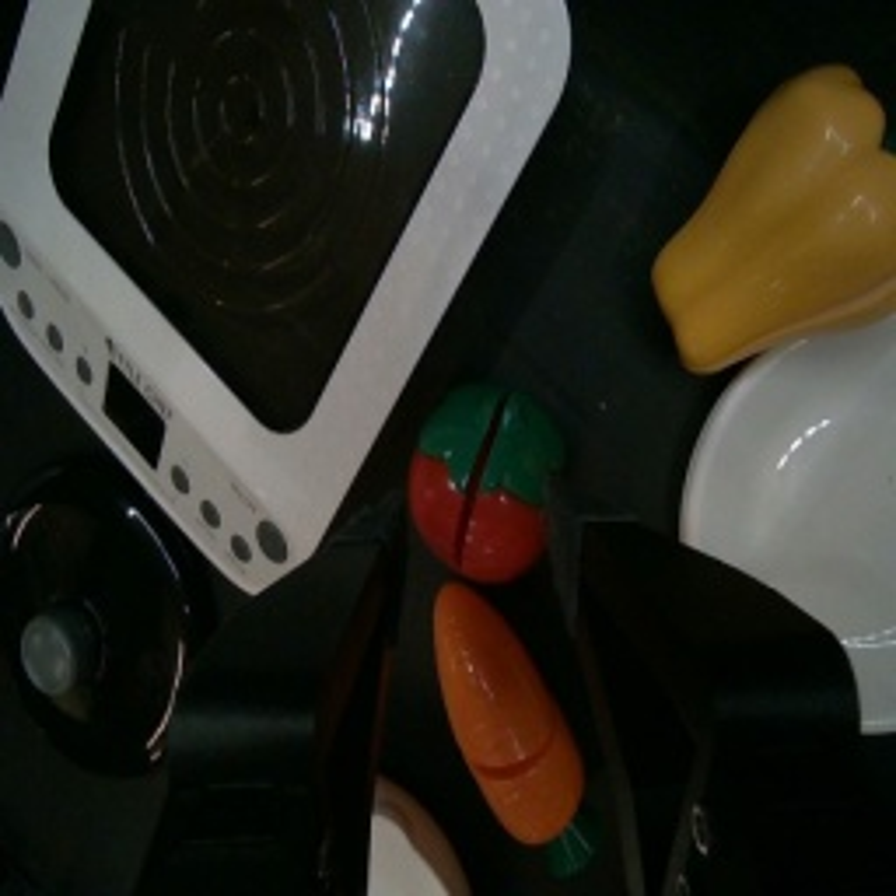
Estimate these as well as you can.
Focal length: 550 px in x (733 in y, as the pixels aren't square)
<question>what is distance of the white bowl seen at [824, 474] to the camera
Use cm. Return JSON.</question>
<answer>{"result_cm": 17.8}</answer>
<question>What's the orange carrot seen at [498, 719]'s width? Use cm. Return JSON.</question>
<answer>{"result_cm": 3.1}</answer>
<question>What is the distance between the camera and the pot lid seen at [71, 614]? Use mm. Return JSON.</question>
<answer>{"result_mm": 228}</answer>
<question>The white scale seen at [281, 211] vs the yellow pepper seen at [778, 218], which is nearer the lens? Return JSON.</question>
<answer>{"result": "yellow pepper"}</answer>
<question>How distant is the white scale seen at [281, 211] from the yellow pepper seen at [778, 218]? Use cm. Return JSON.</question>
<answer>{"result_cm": 14.5}</answer>
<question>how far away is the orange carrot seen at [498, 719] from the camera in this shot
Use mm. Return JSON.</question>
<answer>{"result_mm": 180}</answer>
